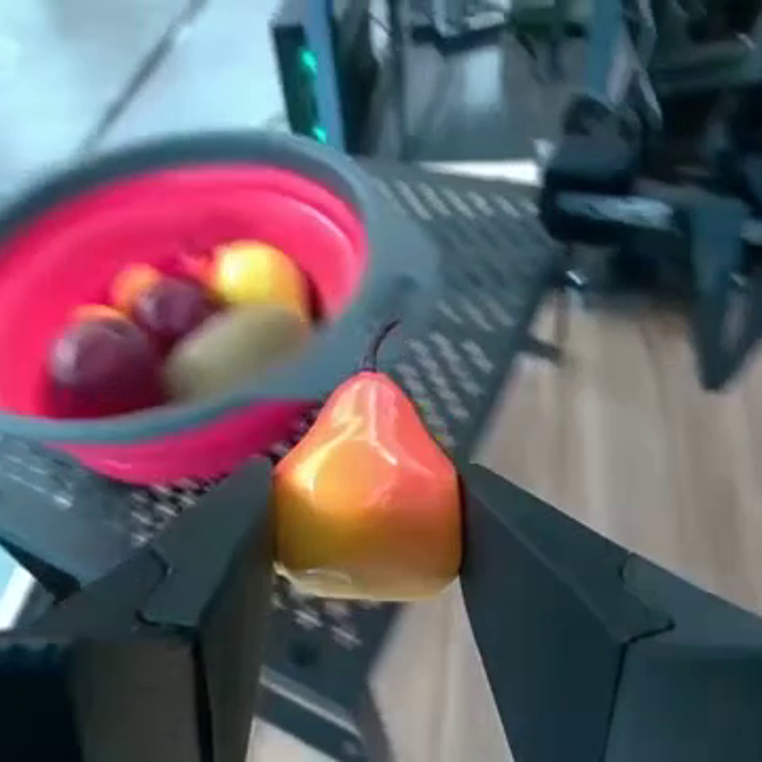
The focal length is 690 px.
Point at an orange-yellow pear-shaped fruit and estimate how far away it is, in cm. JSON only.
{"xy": [363, 498], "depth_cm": 9.4}
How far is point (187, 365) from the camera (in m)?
0.276
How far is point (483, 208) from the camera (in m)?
0.397
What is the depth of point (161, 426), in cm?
22.2
